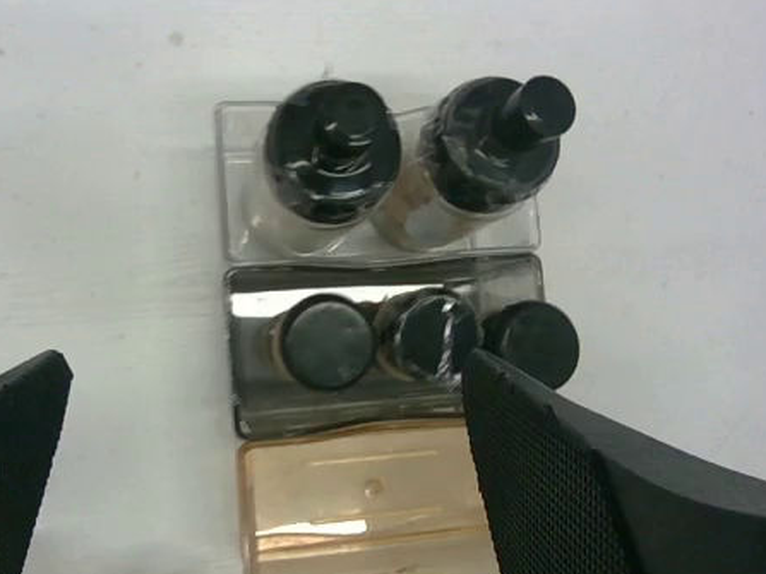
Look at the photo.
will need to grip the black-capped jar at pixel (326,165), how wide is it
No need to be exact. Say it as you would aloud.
Fifty-four millimetres.
